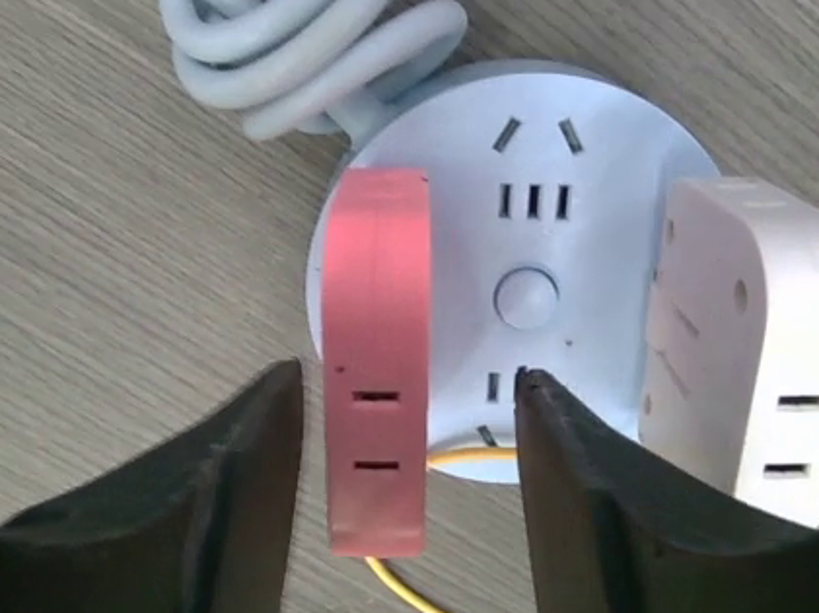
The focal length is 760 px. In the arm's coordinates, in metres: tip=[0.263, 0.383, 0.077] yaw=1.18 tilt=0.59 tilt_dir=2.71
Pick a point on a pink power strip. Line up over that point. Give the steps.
Pink power strip: at (378, 263)
Spot straight below the gripper: (408, 383)
Error right in the image ≈ -0.004 m
Error up in the image ≈ 0.031 m
Image right, in the arm's axes = (cos(yaw), sin(yaw)) = (cos(1.18), sin(1.18)) = (0.381, 0.925)
Image up, in the arm's axes = (-sin(yaw), cos(yaw)) = (-0.925, 0.381)
Move = error right * image right + error up * image up = -0.004 * (0.381, 0.925) + 0.031 * (-0.925, 0.381) = (-0.030, 0.008) m
Target = tip + move = (0.263, 0.383) + (-0.030, 0.008) = (0.233, 0.391) m
Length of the move = sqrt((-0.030)^2 + 0.008^2) = 0.031 m
Lined up to begin with (within 0.02 m)? 0.031 >= 0.02, so no
